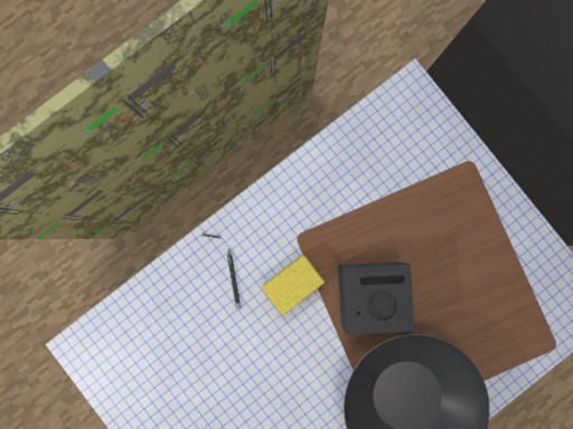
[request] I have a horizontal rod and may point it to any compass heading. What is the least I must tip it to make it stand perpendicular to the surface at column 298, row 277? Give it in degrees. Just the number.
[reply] 90
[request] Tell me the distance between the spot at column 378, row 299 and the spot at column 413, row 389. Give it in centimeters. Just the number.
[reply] 17.9
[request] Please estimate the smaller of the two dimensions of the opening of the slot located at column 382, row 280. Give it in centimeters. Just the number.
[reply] 1.3
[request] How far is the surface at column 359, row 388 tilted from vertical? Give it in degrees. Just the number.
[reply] 46
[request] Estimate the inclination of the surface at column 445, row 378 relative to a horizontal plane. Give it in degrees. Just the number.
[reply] 41
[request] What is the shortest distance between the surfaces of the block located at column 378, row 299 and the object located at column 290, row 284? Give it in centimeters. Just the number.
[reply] 2.7
